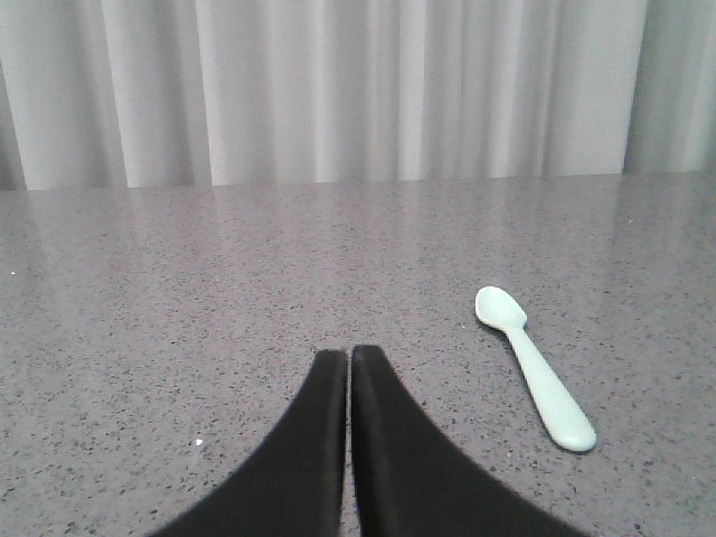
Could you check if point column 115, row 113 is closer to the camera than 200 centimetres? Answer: Yes.
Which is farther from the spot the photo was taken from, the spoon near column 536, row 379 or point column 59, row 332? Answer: Point column 59, row 332.
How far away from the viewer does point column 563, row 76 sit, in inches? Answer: 29.8 inches.
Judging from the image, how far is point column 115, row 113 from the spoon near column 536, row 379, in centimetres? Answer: 65.5 centimetres.
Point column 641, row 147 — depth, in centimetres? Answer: 79.0 centimetres.
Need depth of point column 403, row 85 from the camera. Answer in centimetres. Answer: 73.6 centimetres.
